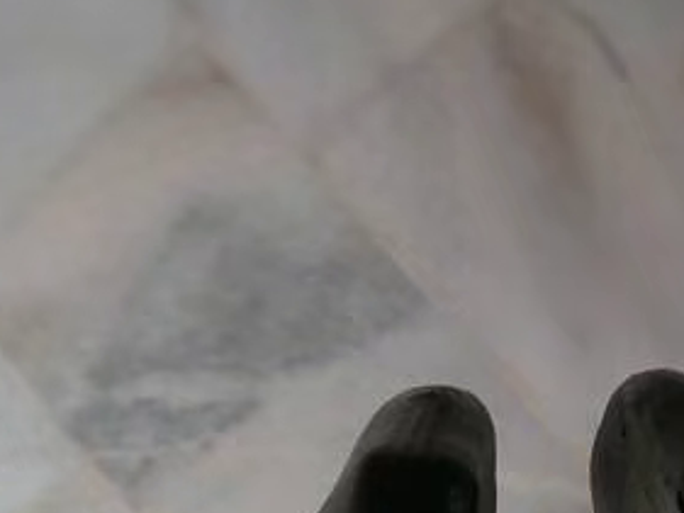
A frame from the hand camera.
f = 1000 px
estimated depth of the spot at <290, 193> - 72.5 cm.
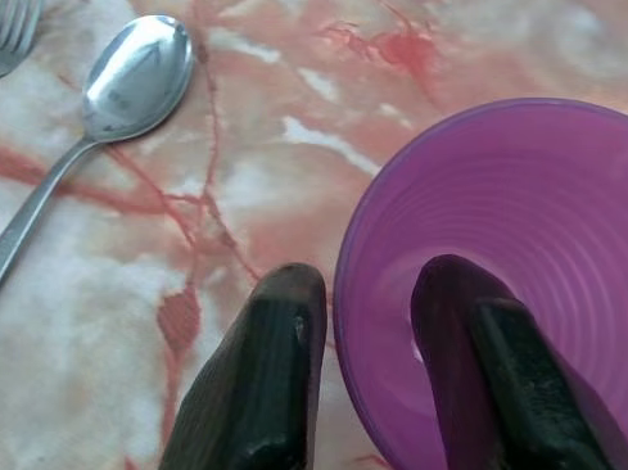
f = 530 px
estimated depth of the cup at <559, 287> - 14.4 cm.
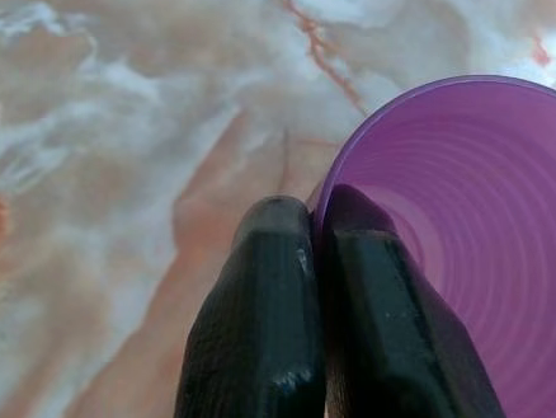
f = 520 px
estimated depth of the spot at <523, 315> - 13.9 cm.
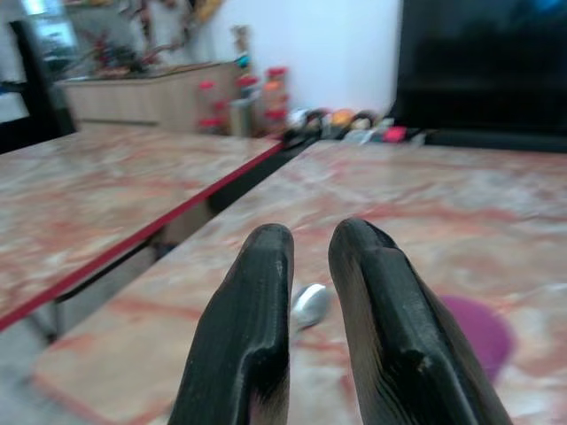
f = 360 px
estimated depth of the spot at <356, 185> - 76.2 cm.
